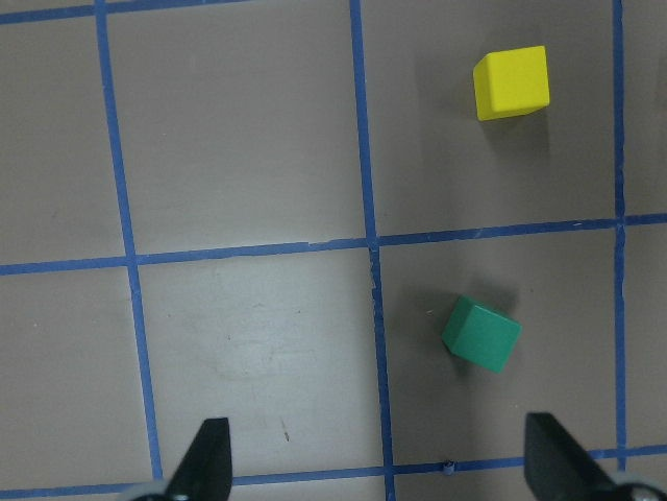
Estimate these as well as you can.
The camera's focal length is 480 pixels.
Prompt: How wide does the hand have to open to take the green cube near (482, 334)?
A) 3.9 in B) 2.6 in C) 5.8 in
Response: B) 2.6 in

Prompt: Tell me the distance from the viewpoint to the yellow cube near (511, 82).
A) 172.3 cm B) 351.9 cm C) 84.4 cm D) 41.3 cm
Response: D) 41.3 cm

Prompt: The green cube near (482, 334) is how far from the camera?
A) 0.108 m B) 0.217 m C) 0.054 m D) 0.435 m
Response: D) 0.435 m

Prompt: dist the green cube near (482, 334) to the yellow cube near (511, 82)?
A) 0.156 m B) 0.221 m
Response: B) 0.221 m

